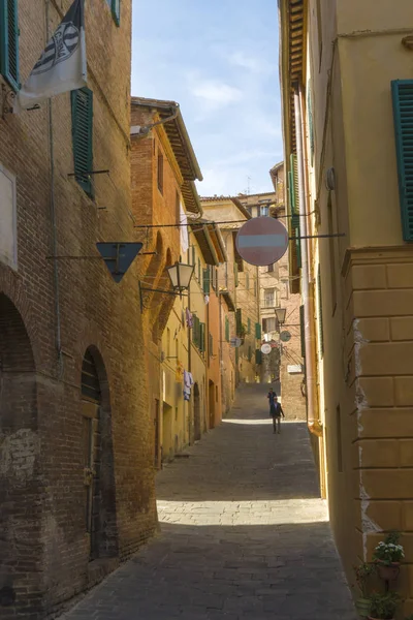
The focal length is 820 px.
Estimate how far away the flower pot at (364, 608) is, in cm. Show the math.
Edge pixels: (364, 597), (364, 619)
Physical span ≈ 18.8 cm
Span in the image = 619 - 597 = 22 px
Distance from the camera = focal length * physical span / span in the image = 820 * 18.8 / 22 = 700.7 cm
